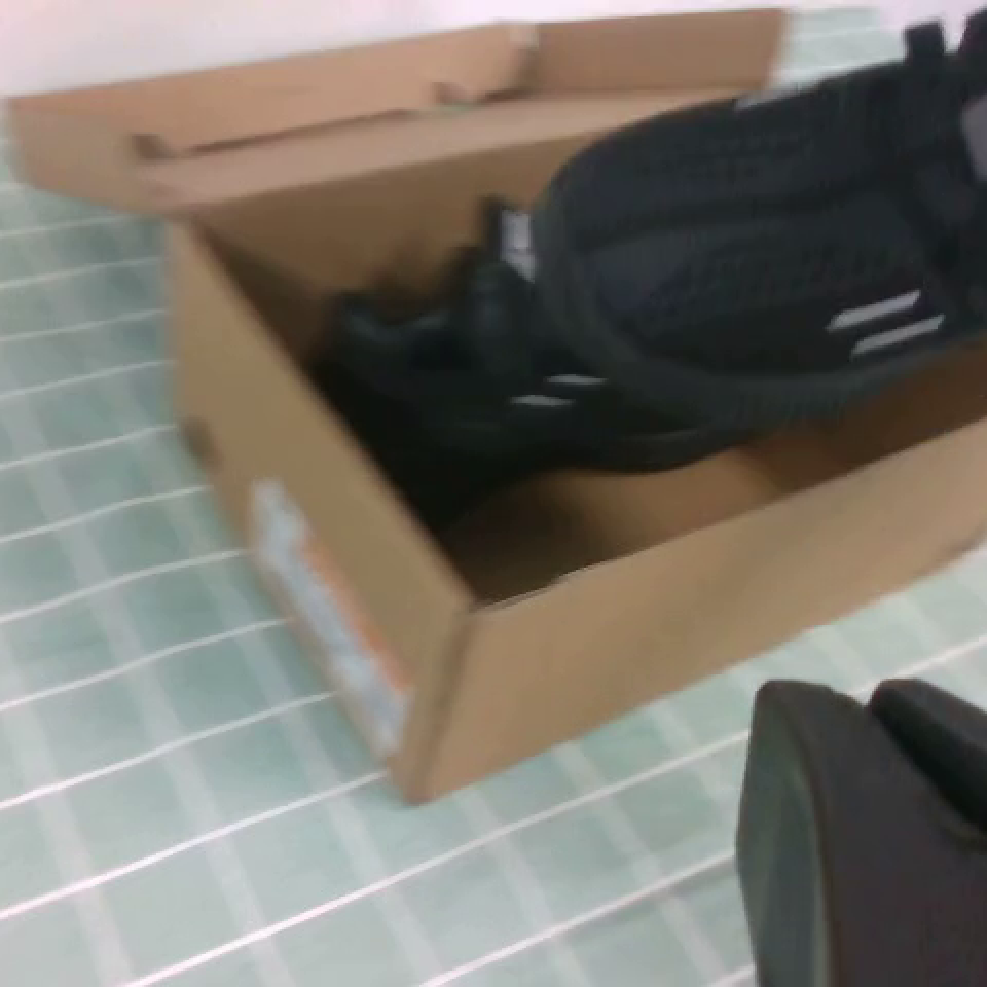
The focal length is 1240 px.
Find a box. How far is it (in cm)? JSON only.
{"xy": [330, 173], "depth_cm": 48.9}
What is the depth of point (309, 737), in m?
0.459
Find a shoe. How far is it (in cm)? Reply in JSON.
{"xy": [759, 258], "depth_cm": 36.2}
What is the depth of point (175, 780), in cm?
44.2
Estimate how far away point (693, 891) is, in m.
0.439
